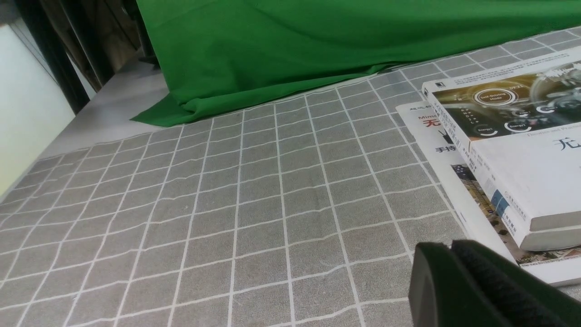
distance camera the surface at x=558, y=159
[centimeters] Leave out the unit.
28.8
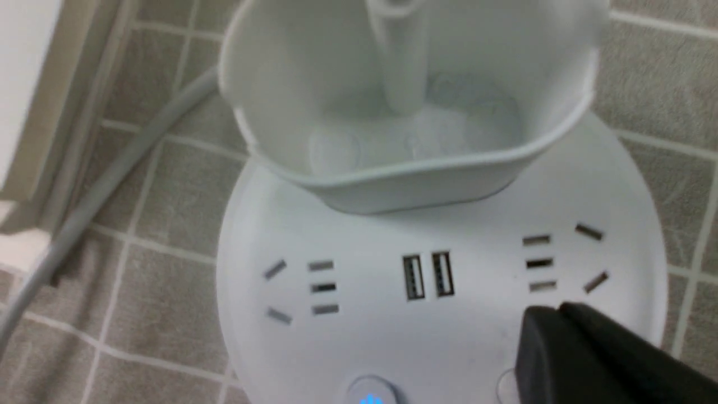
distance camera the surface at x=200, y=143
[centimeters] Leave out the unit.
18.5
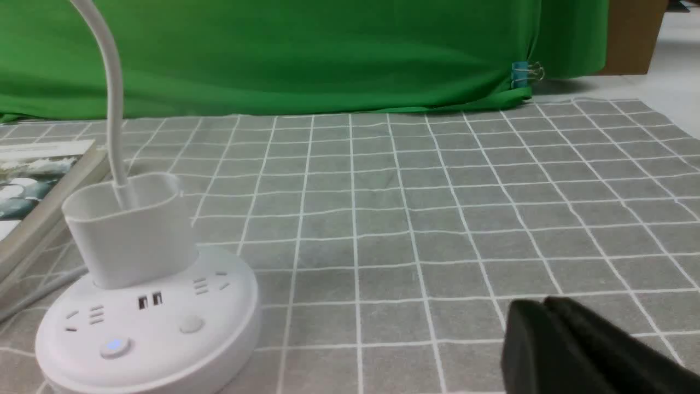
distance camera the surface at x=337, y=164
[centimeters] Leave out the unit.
53.3
